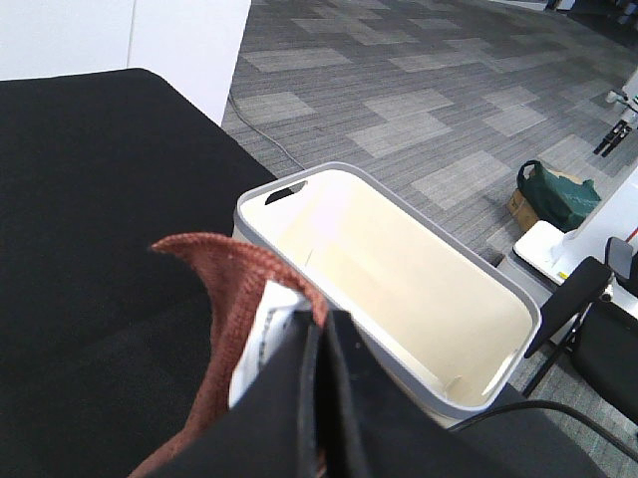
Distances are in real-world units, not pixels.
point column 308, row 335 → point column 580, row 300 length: 1.46 m
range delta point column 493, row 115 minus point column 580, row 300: 2.48 m
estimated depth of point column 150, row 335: 0.65 m
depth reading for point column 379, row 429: 0.07 m
